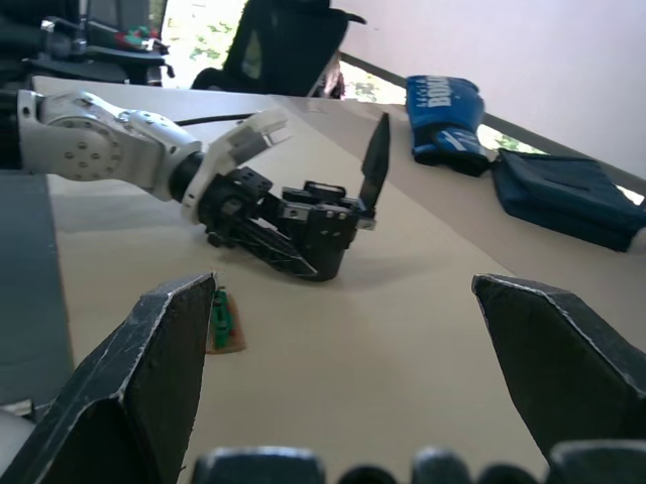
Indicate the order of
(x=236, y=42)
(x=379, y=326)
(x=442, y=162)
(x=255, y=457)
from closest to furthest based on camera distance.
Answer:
(x=255, y=457) < (x=379, y=326) < (x=442, y=162) < (x=236, y=42)

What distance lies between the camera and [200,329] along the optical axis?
0.299 feet

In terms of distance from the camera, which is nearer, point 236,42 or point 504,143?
point 504,143

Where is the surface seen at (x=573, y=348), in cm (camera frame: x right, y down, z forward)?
(4.3, 1.9, 6.8)

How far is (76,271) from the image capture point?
0.274 metres

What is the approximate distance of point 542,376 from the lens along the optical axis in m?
0.076

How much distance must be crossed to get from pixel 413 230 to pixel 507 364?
360 millimetres

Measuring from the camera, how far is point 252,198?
0.986ft

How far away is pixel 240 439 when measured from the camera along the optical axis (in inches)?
7.77

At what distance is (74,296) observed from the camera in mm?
256

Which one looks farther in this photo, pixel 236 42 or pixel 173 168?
pixel 236 42

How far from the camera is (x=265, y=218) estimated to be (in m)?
0.320

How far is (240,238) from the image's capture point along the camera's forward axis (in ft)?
1.022

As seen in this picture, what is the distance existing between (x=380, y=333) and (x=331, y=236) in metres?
0.080

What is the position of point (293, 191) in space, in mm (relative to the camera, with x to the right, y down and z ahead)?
(-26, -37, 306)

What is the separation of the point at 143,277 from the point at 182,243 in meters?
0.050

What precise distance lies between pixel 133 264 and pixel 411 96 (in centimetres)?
64.5

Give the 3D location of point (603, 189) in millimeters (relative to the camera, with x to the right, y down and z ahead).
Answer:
(416, -75, 590)

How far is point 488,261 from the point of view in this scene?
42.1 cm

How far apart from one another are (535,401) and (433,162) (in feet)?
2.028

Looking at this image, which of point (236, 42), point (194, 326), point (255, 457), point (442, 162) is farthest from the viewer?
point (236, 42)

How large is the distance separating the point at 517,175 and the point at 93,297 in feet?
1.805

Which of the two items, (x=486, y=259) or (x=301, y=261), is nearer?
(x=301, y=261)
